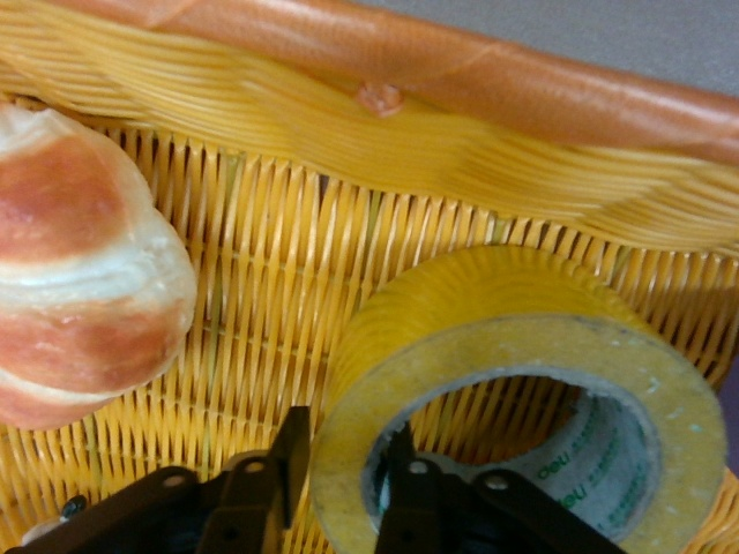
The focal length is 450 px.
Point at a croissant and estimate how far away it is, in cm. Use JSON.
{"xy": [75, 289], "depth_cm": 10.6}
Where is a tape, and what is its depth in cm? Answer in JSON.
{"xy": [520, 391], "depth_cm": 17.3}
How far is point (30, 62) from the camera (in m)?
0.10
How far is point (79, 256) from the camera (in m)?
0.11
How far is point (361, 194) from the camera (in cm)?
14.3
